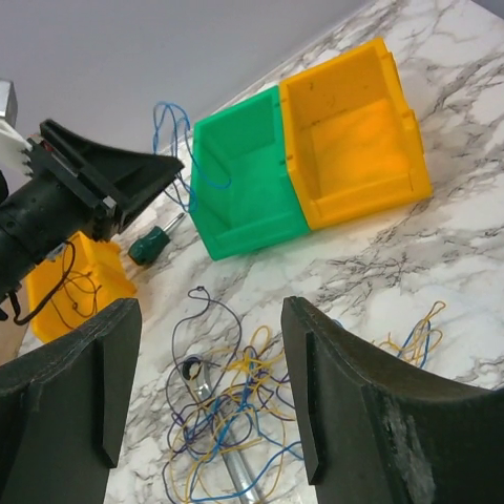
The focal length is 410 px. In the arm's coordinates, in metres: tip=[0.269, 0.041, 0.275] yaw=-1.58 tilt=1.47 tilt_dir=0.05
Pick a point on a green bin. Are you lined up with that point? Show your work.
Green bin: pixel (240, 135)
Going straight down, the gripper lands at: (389, 427)
Offset right in the image ≈ -0.098 m
Offset up in the image ≈ 0.362 m
Image right, in the arm's axes = (cos(yaw), sin(yaw)) = (cos(-1.58), sin(-1.58)) = (-0.009, -1.000)
Image up, in the arm's axes = (-sin(yaw), cos(yaw)) = (1.000, -0.009)
Move = offset right × image right + offset up × image up = -0.098 × (-0.009, -1.000) + 0.362 × (1.000, -0.009) = (0.363, 0.095) m
Goal = tip + move = (0.269, 0.041) + (0.363, 0.095) = (0.632, 0.136) m
Distance to move = √(0.363² + 0.095²) = 0.375 m
Lined up (within 0.02 m)? 0.375 ≥ 0.02, so no
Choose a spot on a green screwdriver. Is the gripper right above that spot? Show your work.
Green screwdriver: pixel (145, 251)
Going straight down, the gripper lands at: (389, 427)
Offset right in the image ≈ -0.262 m
Offset up in the image ≈ 0.249 m
Image right, in the arm's axes = (cos(yaw), sin(yaw)) = (cos(-1.58), sin(-1.58)) = (-0.009, -1.000)
Image up, in the arm's axes = (-sin(yaw), cos(yaw)) = (1.000, -0.009)
Move = offset right × image right + offset up × image up = -0.262 × (-0.009, -1.000) + 0.249 × (1.000, -0.009) = (0.251, 0.260) m
Goal = tip + move = (0.269, 0.041) + (0.251, 0.260) = (0.520, 0.301) m
Distance to move = √(0.251² + 0.260²) = 0.361 m
Lined up (within 0.02 m)? 0.361 ≥ 0.02, so no
